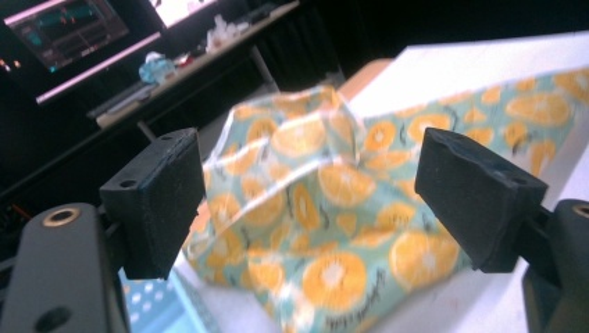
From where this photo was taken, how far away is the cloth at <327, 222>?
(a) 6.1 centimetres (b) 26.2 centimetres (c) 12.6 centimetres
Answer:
(b)
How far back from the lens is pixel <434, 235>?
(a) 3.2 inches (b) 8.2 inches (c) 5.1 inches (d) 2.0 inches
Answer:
(b)
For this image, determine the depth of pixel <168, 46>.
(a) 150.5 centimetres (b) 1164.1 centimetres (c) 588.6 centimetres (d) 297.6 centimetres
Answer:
(a)
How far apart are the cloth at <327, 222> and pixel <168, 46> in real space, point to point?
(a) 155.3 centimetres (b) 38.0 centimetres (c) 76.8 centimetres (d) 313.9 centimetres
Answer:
(a)
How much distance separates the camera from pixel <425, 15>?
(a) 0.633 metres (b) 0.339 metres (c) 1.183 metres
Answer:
(c)
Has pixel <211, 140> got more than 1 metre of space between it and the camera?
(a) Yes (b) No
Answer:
(a)
